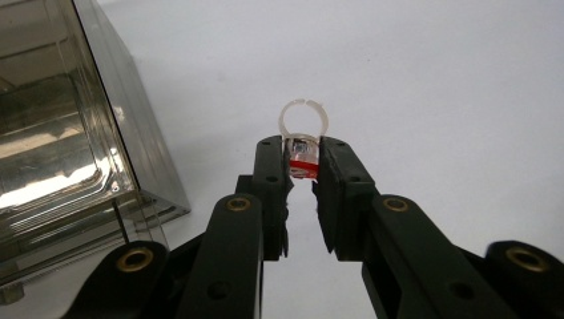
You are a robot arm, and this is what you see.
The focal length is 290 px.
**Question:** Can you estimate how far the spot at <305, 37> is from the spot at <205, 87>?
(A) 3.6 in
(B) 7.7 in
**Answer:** (A)

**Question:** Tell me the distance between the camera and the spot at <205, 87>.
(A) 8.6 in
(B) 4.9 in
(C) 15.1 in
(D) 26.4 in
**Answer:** (A)

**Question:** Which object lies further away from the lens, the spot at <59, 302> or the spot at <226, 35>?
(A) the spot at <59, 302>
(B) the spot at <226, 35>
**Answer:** (B)

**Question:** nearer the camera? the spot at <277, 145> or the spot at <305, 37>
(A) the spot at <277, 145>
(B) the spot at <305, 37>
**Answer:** (A)

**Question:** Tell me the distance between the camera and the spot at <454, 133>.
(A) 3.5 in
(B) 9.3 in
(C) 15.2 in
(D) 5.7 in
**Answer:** (B)

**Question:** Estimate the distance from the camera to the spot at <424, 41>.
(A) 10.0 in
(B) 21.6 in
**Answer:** (A)

